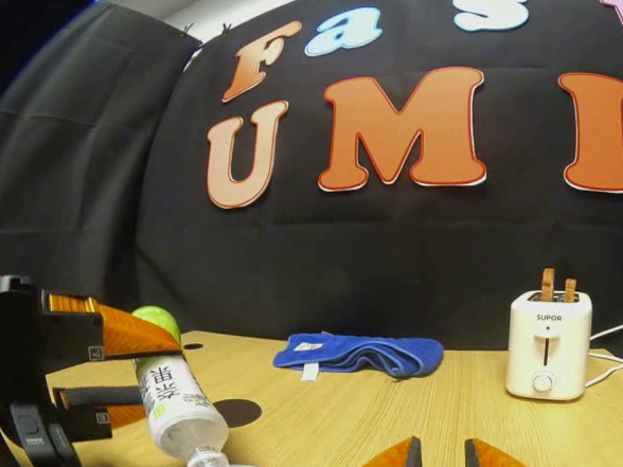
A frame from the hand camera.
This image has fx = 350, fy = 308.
what is distance of the point at <481, 78> to the camera
Options: 0.605 m | 0.314 m
-> 0.605 m
For this photo, is the point at <523, 453> or the point at <447, 232> closer to the camera?
Options: the point at <447, 232> | the point at <523, 453>
-> the point at <523, 453>
What distance is the point at <581, 124> from the camera at?
Options: 0.909 m | 0.476 m | 3.320 m | 1.737 m
-> 0.476 m
